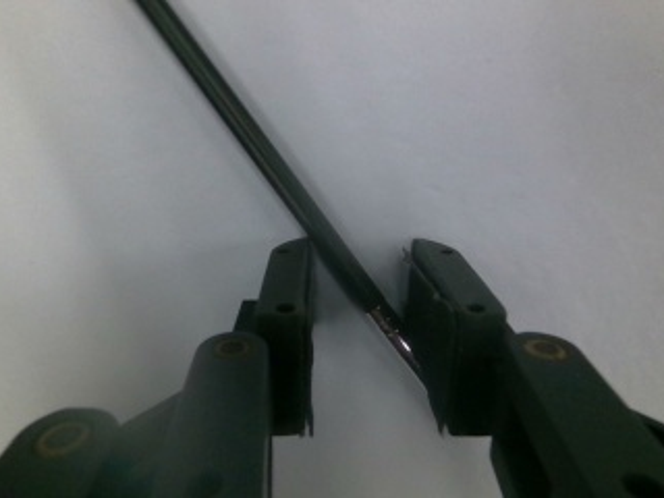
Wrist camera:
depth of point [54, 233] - 0.111 m
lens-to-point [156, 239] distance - 0.111 m
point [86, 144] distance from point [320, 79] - 0.059 m
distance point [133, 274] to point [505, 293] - 0.094 m
